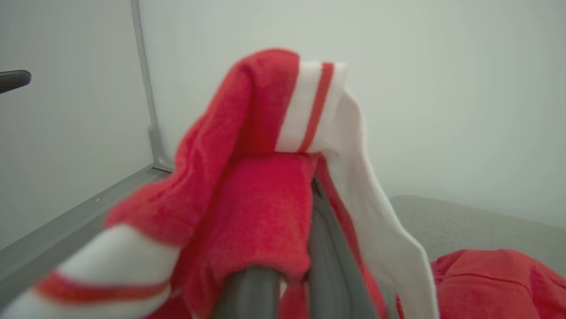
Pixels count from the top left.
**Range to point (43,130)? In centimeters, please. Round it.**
58cm

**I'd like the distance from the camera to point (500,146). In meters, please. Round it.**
0.55m

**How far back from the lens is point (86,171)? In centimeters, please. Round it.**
71cm

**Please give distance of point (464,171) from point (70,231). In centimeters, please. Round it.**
122cm

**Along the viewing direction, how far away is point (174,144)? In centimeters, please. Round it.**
99cm

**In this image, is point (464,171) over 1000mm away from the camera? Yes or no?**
no

